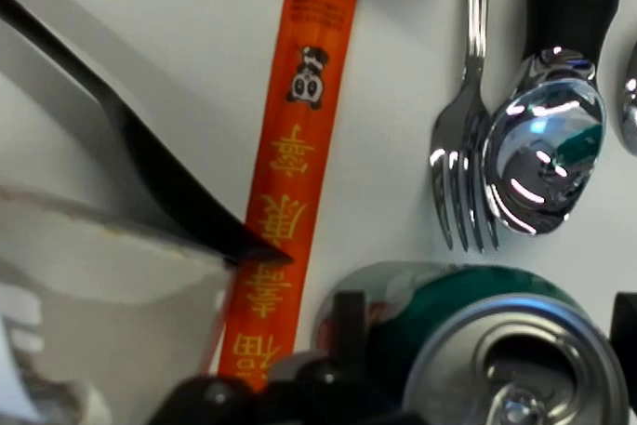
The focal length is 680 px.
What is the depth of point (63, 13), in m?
0.26
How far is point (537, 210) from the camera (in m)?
0.27
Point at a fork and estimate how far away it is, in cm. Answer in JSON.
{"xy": [465, 140], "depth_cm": 27.6}
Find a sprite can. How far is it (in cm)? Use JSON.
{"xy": [521, 391], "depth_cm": 15.6}
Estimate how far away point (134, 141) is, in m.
0.24
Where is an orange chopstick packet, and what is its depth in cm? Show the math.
Location: (292, 159)
Edges: (252, 181), (321, 194)
Apparent span = sqrt((321 - 252)^2 + (194 - 181)^2) = 70 px
Actual span: about 2.8 cm
Depth = focal length * actual span / apparent span = 680 * 2.8 / 70 = 27.2 cm
